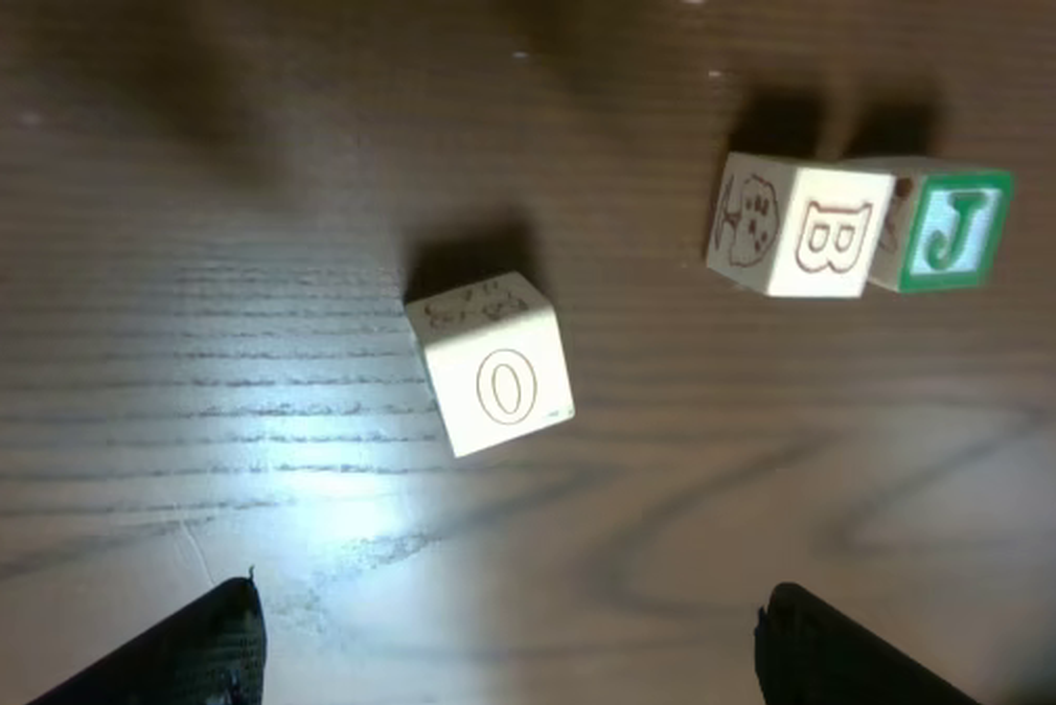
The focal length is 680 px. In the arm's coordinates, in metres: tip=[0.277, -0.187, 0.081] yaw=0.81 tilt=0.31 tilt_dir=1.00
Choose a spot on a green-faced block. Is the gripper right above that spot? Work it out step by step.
Green-faced block: pixel (952, 197)
Where the gripper would land: (402, 372)
Error right in the image ≈ 0.132 m
Error up in the image ≈ 0.046 m
Image right, in the arm's axes = (cos(yaw), sin(yaw)) = (cos(0.81), sin(0.81)) = (0.689, 0.724)
Image up, in the arm's axes = (-sin(yaw), cos(yaw)) = (-0.724, 0.689)
Move = error right · image right + error up · image up = 0.132 · (0.689, 0.724) + 0.046 · (-0.724, 0.689) = (0.058, 0.127) m
Goal = tip + move = (0.277, -0.187) + (0.058, 0.127) = (0.335, -0.060) m
Distance to move = √(0.058² + 0.127²) = 0.140 m
Lined up (within 0.02 m)? 0.140 ≥ 0.02, so no
